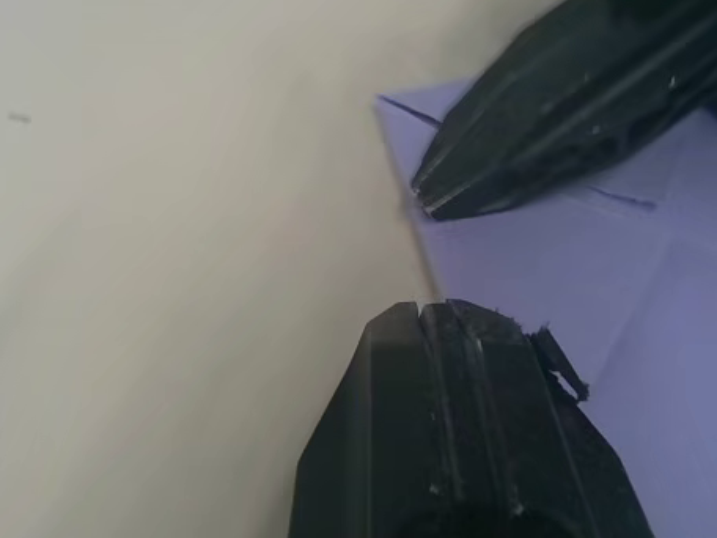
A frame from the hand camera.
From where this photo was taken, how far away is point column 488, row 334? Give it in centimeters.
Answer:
About 7.2 cm.
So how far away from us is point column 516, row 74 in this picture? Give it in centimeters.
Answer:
About 10.3 cm.
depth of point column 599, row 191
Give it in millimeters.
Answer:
About 116 mm.
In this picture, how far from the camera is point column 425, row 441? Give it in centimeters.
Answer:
About 5.9 cm.
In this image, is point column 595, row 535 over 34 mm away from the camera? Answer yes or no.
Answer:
Yes.
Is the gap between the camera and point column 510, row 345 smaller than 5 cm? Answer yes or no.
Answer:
No.
